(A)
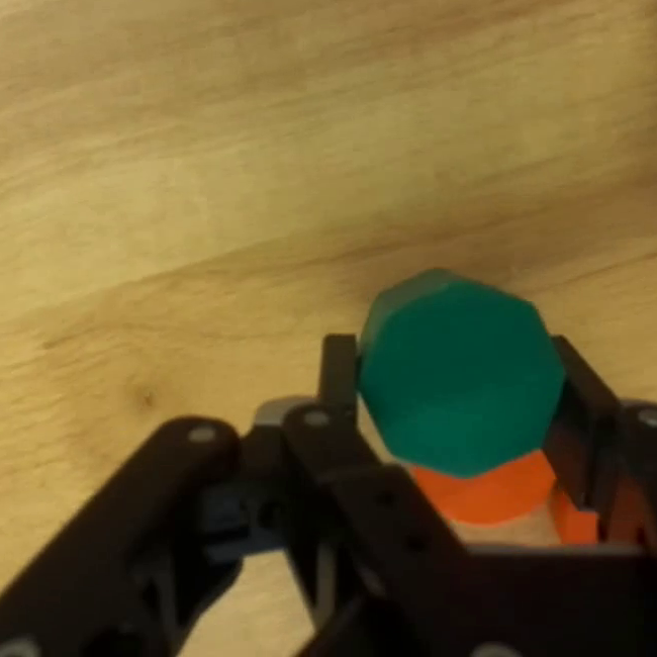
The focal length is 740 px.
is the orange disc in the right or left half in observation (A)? right
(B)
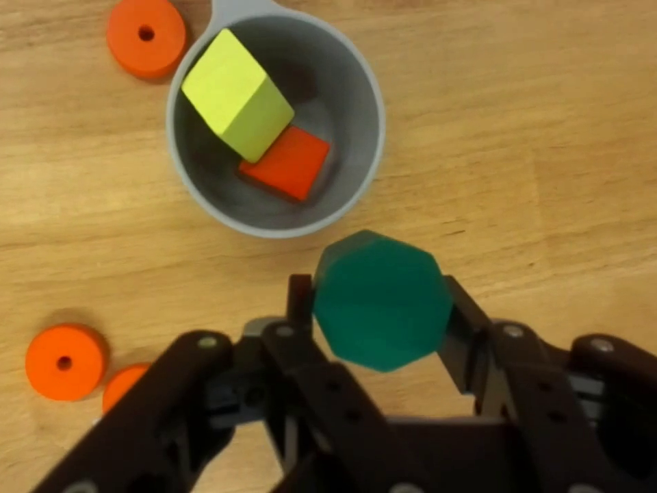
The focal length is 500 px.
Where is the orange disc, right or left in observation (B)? left
